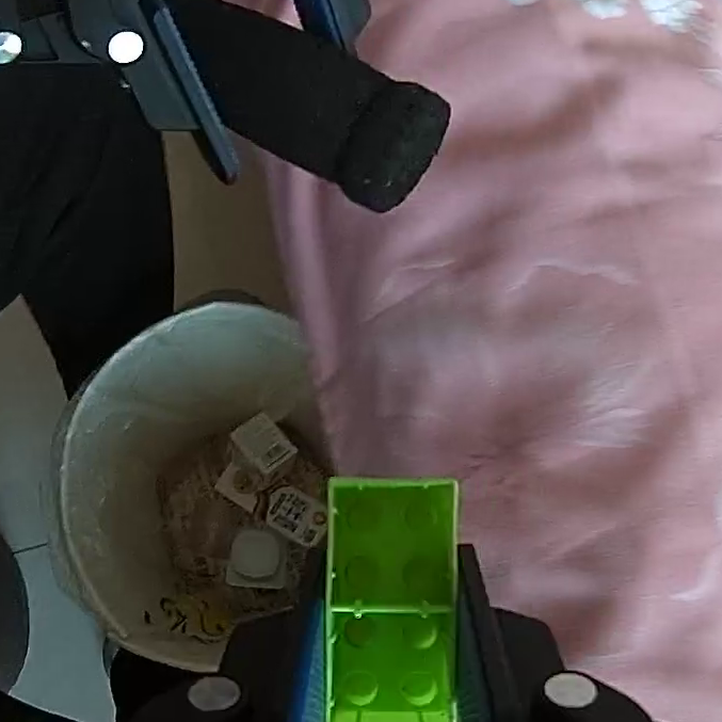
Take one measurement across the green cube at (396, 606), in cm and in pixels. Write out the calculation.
Actual size ≈ 2.1 cm
Edges: (326, 606), (454, 607)
Size in the image = √((454 − 326)² + (607 − 606)²) = 128 px
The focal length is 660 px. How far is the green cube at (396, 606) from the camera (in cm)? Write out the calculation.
Depth = focal length × actual size / size in the image = 660 × 2.1 / 128 = 10.8 cm
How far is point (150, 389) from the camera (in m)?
0.479
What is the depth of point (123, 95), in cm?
36.6
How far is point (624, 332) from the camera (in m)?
0.204
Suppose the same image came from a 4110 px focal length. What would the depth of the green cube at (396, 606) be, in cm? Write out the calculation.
Depth = focal length × actual size / size in the image = 4110 × 2.1 / 128 = 67.4 cm
